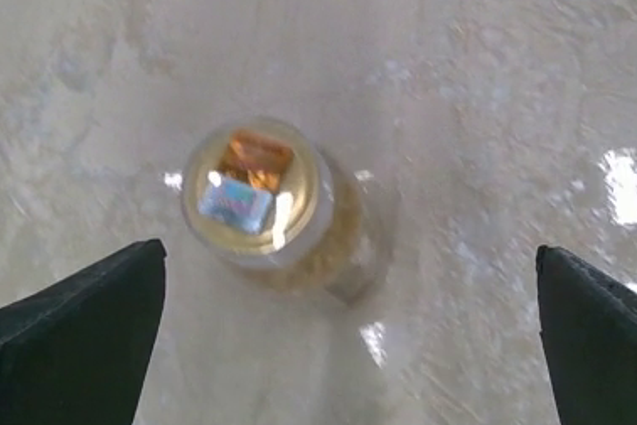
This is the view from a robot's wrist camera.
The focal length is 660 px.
the gold lid approach depth from the fingertips: 0.026 m.
the gold lid left or right of hand: Left.
